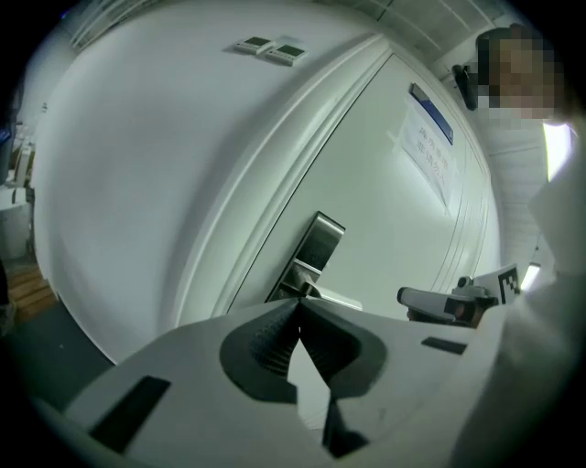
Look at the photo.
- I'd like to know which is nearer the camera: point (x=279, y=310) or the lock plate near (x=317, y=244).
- point (x=279, y=310)
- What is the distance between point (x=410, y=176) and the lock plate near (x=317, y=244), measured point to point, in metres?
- 0.325 metres
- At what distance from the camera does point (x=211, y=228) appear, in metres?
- 0.218 metres
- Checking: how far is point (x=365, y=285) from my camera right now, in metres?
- 0.305 metres
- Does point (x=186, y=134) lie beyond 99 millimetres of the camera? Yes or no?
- yes
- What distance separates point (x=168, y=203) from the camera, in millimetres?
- 217 millimetres
